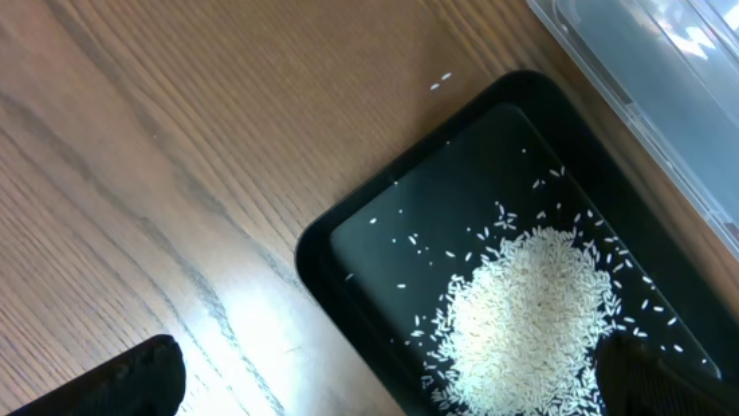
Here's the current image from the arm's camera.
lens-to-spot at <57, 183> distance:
28.9 cm.
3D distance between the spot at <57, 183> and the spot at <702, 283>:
42.7 cm.
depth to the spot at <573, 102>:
28.6 cm.
